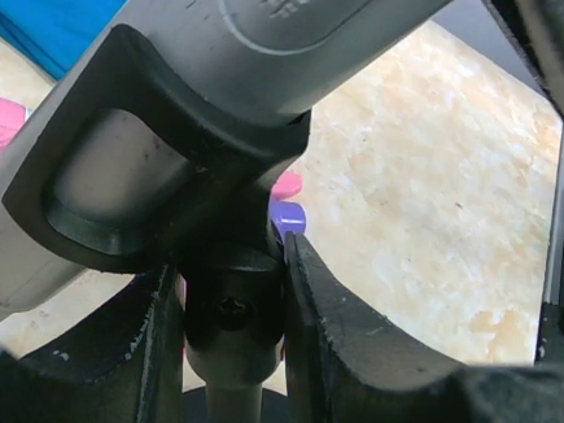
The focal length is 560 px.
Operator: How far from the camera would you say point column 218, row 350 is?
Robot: roughly 128 mm
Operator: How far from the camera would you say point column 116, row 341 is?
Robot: roughly 80 mm
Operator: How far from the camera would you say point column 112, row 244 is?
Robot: roughly 103 mm
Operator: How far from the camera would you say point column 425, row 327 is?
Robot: roughly 376 mm
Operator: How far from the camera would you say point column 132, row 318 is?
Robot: roughly 90 mm
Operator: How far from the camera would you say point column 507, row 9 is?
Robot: roughly 72 mm
